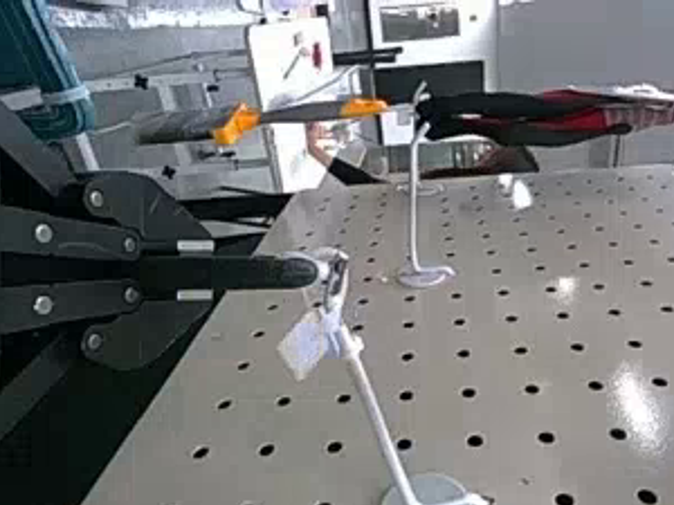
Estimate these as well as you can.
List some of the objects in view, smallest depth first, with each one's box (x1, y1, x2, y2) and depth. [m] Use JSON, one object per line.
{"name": "white metal stand", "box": [398, 123, 456, 290], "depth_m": 0.324}
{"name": "white paper tag", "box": [512, 180, 535, 211], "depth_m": 0.445}

